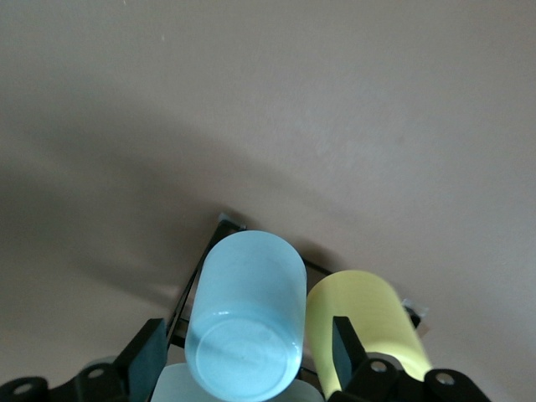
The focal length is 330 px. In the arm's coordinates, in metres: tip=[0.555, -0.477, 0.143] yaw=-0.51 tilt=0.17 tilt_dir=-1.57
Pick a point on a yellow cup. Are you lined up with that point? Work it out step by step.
Yellow cup: pixel (358, 295)
Spot straight below the gripper: (250, 327)
Error right in the picture ≈ 0.073 m
Error up in the picture ≈ -0.013 m, after correcting for the viewing angle (in raw pixels, the point is above the landing spot)
Picture right, in the arm's axes = (cos(yaw), sin(yaw)) = (cos(-0.51), sin(-0.51)) = (0.873, -0.488)
Picture up, in the arm's axes = (-sin(yaw), cos(yaw)) = (0.488, 0.873)
Move = error right * picture right + error up * picture up = 0.073 * (0.873, -0.488) + (-0.013) * (0.488, 0.873) = (0.057, -0.047) m
New position = tip + move = (0.555, -0.477) + (0.057, -0.047) = (0.612, -0.524) m
Distance to move = sqrt(0.057^2 + (-0.047)^2) = 0.074 m
Lined up (within 0.02 m)? 0.074 >= 0.02, so no
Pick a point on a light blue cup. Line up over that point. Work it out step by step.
Light blue cup: pixel (244, 338)
Spot straight below the gripper: (250, 327)
Error right in the picture ≈ -0.003 m
Error up in the picture ≈ -0.001 m
Picture right, in the arm's axes = (cos(yaw), sin(yaw)) = (cos(-0.51), sin(-0.51)) = (0.873, -0.488)
Picture up, in the arm's axes = (-sin(yaw), cos(yaw)) = (0.488, 0.873)
Move = error right * picture right + error up * picture up = -0.003 * (0.873, -0.488) + (-0.001) * (0.488, 0.873) = (-0.003, 0.001) m
New position = tip + move = (0.555, -0.477) + (-0.003, 0.001) = (0.552, -0.476) m
Distance to move = sqrt((-0.003)^2 + 0.001^2) = 0.003 m
Already lined up (within 0.02 m)? 0.003 < 0.02, so yes
